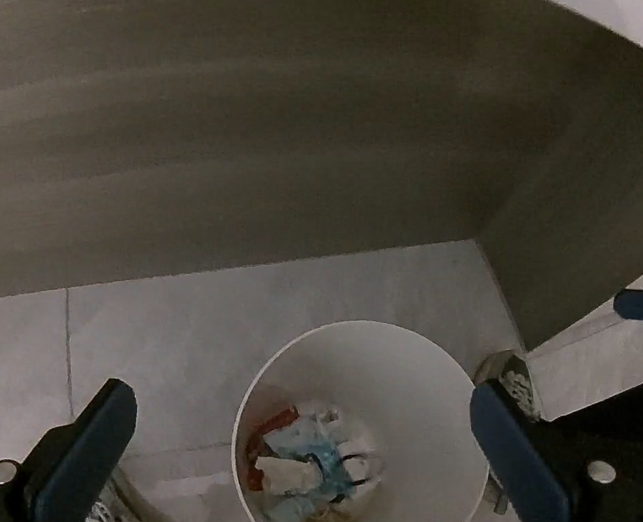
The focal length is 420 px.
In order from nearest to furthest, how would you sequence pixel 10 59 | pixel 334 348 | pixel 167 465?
1. pixel 10 59
2. pixel 334 348
3. pixel 167 465

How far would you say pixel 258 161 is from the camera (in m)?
0.49

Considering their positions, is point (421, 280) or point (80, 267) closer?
point (80, 267)

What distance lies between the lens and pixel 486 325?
745 mm

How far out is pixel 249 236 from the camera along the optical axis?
2.065 feet

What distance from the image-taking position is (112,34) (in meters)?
0.29

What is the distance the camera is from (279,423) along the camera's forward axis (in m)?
0.53

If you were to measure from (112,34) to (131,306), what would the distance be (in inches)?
17.33

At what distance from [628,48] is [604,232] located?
0.28 metres

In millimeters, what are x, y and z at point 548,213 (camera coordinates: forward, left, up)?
(648, -393, 83)

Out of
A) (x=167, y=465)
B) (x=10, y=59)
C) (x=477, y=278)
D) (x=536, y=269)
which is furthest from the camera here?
(x=477, y=278)

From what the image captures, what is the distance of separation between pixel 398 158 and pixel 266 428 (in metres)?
0.40

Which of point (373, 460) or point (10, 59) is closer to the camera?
point (10, 59)

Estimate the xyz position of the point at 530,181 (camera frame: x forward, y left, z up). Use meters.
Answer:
(0.671, -0.372, 0.143)

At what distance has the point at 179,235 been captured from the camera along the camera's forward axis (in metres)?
0.57

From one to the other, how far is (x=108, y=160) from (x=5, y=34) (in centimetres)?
19.6

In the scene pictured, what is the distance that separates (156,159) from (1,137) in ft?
0.60

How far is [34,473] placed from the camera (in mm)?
60

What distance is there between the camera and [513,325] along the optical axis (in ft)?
2.49

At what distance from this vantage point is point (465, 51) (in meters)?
0.41

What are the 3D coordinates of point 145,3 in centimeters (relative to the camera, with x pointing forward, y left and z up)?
(27.8, 14.3, 21.6)

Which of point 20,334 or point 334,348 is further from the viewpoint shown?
point 20,334

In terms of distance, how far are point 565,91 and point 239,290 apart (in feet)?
1.95
